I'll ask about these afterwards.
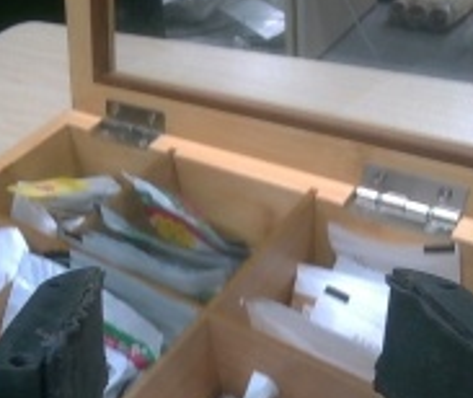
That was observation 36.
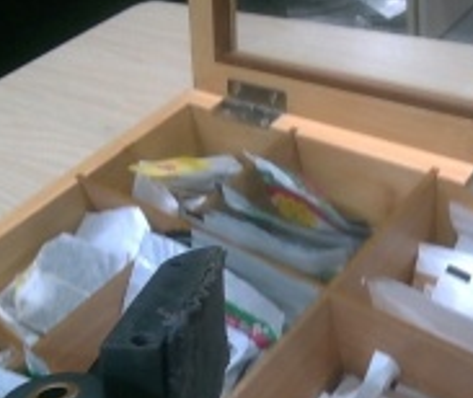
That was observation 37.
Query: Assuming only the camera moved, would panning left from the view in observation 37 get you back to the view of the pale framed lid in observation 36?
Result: No.
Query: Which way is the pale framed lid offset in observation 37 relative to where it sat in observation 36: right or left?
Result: Right.
